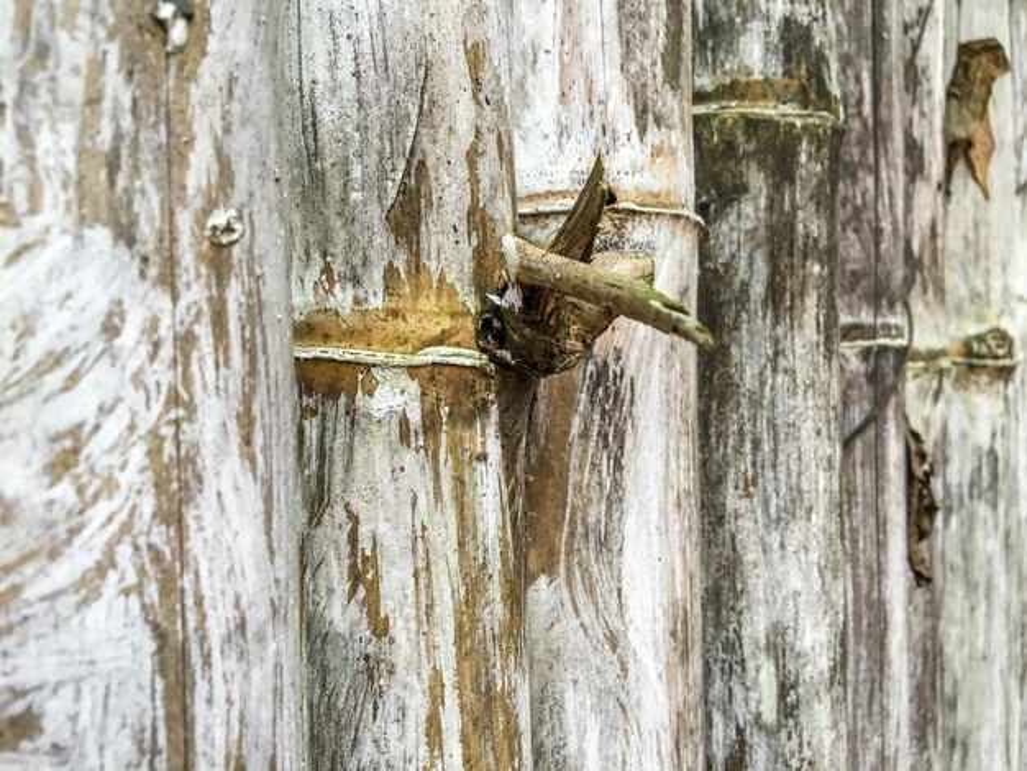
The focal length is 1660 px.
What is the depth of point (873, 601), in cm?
86.2
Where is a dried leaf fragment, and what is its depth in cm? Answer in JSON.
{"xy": [972, 109], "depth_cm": 93.1}
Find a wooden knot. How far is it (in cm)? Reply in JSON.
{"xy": [575, 294], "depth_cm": 59.4}
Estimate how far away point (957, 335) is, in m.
0.932
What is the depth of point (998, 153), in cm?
95.8
